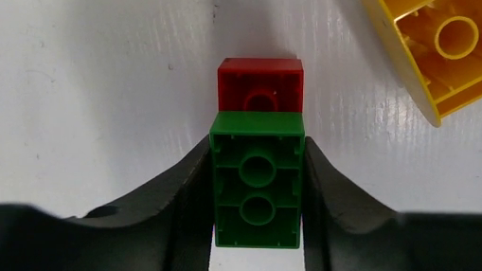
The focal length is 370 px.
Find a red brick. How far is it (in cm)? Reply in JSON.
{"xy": [260, 85], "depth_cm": 13.8}
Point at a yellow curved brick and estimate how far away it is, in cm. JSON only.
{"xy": [444, 35], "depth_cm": 12.0}
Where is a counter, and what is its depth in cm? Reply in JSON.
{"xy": [98, 59], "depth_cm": 15.9}
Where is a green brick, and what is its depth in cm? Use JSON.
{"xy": [258, 190], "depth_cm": 12.5}
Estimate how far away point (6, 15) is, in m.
0.153
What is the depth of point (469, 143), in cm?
16.8
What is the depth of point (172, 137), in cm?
17.0
